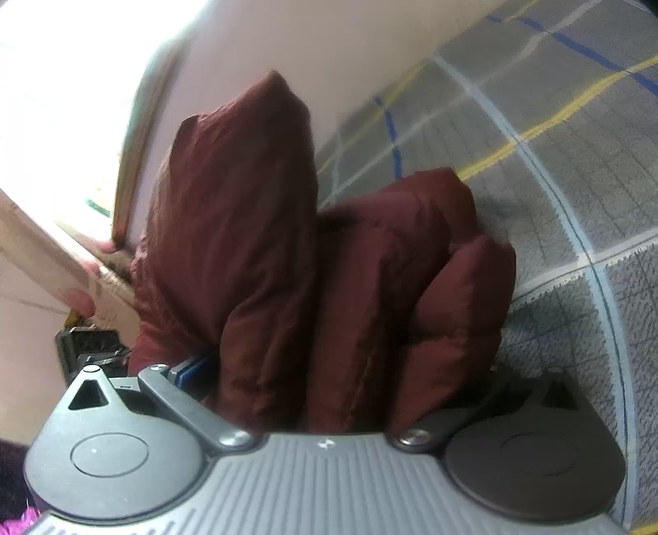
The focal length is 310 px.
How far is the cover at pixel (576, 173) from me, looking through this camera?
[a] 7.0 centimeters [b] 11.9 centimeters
b
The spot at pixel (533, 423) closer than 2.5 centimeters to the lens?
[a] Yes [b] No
b
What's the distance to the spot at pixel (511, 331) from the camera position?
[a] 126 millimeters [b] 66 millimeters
a
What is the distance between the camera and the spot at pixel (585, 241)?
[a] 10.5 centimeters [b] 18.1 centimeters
a
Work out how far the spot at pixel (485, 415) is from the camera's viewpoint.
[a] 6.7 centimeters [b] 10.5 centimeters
a
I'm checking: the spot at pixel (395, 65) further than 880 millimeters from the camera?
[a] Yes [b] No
b
